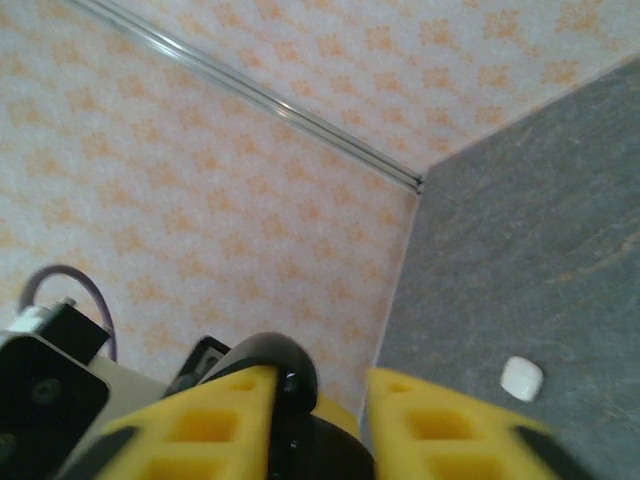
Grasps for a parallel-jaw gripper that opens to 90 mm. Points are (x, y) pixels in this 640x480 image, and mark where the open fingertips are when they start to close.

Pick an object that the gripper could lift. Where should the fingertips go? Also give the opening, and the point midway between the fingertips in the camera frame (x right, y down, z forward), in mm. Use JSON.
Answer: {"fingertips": [[516, 406], [536, 354]], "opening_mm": 66, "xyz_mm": [242, 172, 464]}

